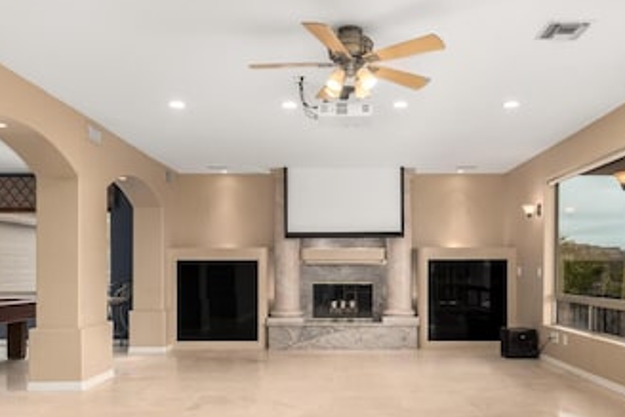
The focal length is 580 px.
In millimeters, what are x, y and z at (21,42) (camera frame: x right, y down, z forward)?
(-2173, -1227, 4656)

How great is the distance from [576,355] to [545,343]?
1.06m

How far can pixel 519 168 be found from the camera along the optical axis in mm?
9545

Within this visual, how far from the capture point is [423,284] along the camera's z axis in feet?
31.9

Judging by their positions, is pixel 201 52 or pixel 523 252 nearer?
pixel 201 52

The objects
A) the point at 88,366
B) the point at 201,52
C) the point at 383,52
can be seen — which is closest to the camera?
the point at 383,52

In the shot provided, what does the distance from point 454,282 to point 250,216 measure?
12.3 ft

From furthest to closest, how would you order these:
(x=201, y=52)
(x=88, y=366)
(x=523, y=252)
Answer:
(x=523, y=252) > (x=88, y=366) > (x=201, y=52)

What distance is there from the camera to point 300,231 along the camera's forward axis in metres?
9.87

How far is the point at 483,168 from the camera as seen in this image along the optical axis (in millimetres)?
9778

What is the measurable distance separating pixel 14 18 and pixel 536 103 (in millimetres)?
4743

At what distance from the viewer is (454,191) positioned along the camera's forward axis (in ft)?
33.8

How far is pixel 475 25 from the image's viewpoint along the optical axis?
4.18m

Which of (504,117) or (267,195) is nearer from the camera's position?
(504,117)

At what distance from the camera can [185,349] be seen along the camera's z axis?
31.6 feet

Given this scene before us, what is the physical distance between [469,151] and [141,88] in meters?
4.75

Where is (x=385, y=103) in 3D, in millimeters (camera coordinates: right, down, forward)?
(790, -1085, 6183)

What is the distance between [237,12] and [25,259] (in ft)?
30.6

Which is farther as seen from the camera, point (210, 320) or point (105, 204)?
point (210, 320)

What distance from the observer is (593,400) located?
547 cm

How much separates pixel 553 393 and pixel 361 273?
471cm

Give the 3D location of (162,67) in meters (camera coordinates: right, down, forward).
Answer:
(-1.26, -1.18, 5.16)

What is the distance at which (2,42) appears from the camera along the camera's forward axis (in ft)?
15.3
